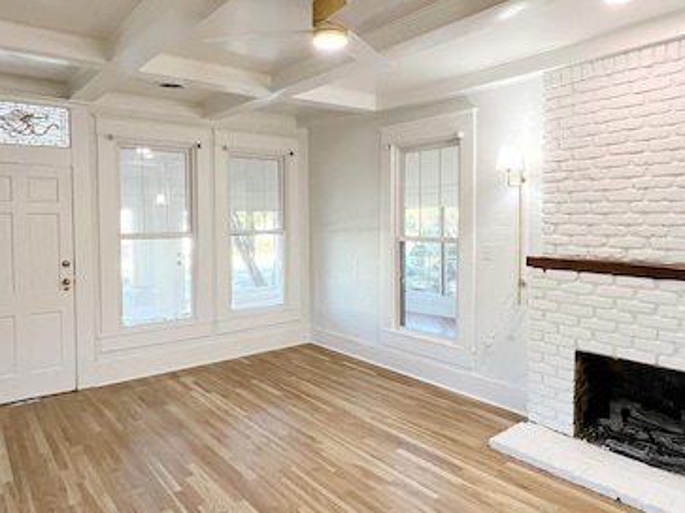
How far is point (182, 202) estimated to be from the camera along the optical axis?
5.06m

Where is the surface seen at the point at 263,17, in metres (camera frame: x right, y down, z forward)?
(-0.45, -1.34, 2.73)

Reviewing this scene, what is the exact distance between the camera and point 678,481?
2869mm

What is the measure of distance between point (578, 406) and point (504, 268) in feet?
3.65

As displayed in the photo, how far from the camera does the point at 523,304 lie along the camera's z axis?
3897 millimetres

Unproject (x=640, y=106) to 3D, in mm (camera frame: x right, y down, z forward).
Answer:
(1836, -933, 3105)

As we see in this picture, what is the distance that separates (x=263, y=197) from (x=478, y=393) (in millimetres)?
3099

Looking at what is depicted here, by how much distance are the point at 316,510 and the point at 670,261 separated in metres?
2.50

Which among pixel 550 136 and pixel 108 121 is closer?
pixel 550 136

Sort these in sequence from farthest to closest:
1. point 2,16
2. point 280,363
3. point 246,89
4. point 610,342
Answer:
1. point 280,363
2. point 246,89
3. point 610,342
4. point 2,16

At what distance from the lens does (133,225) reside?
15.6 ft

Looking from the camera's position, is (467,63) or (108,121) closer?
(467,63)

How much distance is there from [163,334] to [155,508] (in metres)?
2.46

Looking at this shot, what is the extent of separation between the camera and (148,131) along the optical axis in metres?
4.66

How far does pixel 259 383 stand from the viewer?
4594 mm

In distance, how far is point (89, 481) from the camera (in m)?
2.89

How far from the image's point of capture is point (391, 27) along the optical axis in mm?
2831

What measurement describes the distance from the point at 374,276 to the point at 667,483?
2956 millimetres

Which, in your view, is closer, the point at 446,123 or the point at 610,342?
the point at 610,342

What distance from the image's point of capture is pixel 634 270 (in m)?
3.10

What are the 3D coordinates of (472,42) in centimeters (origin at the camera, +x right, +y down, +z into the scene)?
(84, -139, 320)

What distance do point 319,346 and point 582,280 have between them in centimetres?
326

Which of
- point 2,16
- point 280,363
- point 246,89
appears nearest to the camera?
point 2,16
